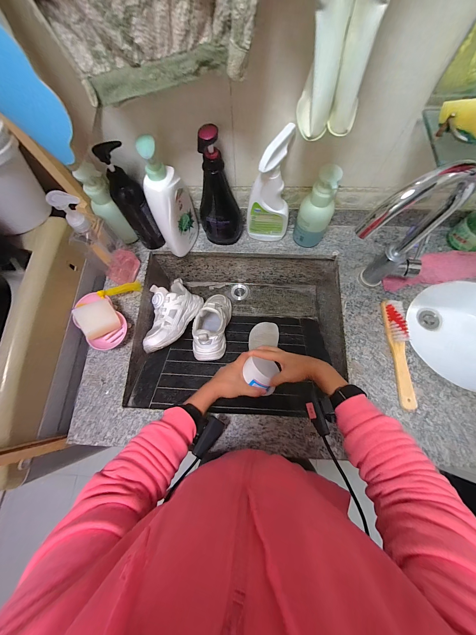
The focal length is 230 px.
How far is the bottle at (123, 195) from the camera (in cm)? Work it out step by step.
Edges: (103, 142), (153, 250)
True size across the line of sight ≈ 26.3 cm
Size in the image = √((153 − 103)² + (250 − 142)²) = 119 px
Distance from the camera = focal length × true size ÷ size in the image = 230 × 26.3 ÷ 119 = 50.8 cm
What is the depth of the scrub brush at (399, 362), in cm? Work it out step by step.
Edges: (390, 301), (411, 412)
True size across the line of sight ≈ 24.7 cm
Size in the image = √((411 − 390)² + (412 − 301)²) = 113 px
Distance from the camera = focal length × true size ÷ size in the image = 230 × 24.7 ÷ 113 = 50.3 cm
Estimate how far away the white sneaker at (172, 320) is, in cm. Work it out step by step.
Edges: (180, 279), (147, 353)
True size across the line of sight ≈ 22.9 cm
Size in the image = √((180 − 147)² + (353 − 279)²) = 81 px
Distance from the camera = focal length × true size ÷ size in the image = 230 × 22.9 ÷ 81 = 65.0 cm
